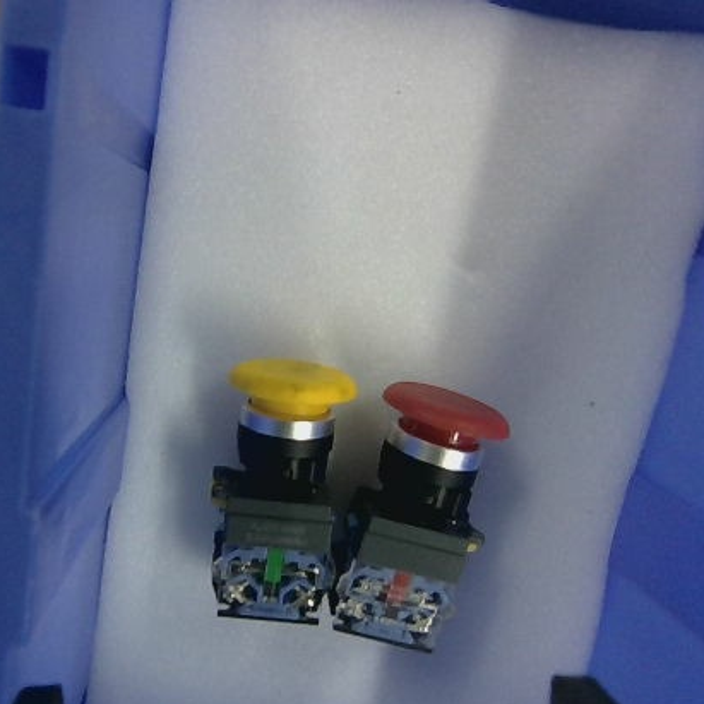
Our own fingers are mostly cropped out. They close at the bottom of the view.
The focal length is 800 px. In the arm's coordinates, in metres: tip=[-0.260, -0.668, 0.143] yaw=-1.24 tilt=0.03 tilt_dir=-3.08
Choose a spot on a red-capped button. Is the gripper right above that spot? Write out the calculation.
Red-capped button: pixel (439, 415)
Going straight down, the gripper lands at: (286, 569)
Offset right in the picture ≈ 0.044 m
Offset up in the picture ≈ 0.045 m
Picture right, in the arm's axes = (cos(yaw), sin(yaw)) = (cos(-1.24), sin(-1.24)) = (0.325, -0.946)
Picture up, in the arm's axes = (-sin(yaw), cos(yaw)) = (0.946, 0.325)
Move = offset right * picture right + offset up * picture up = 0.044 * (0.325, -0.946) + 0.045 * (0.946, 0.325) = (0.057, -0.027) m
Target = tip + move = (-0.260, -0.668) + (0.057, -0.027) = (-0.203, -0.695) m
Length of the move = sqrt(0.057^2 + (-0.027)^2) = 0.063 m
Lined up (within 0.02 m)? 0.063 >= 0.02, so no
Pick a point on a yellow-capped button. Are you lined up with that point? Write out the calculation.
Yellow-capped button: pixel (286, 389)
Going straight down, the gripper lands at: (286, 569)
Offset right in the picture ≈ 0.001 m
Offset up in the picture ≈ 0.053 m
Picture right, in the arm's axes = (cos(yaw), sin(yaw)) = (cos(-1.24), sin(-1.24)) = (0.325, -0.946)
Picture up, in the arm's axes = (-sin(yaw), cos(yaw)) = (0.946, 0.325)
Move = offset right * picture right + offset up * picture up = 0.001 * (0.325, -0.946) + 0.053 * (0.946, 0.325) = (0.050, 0.016) m
Target = tip + move = (-0.260, -0.668) + (0.050, 0.016) = (-0.210, -0.652) m
Length of the move = sqrt(0.050^2 + 0.016^2) = 0.052 m
Lined up (within 0.02 m)? 0.052 >= 0.02, so no
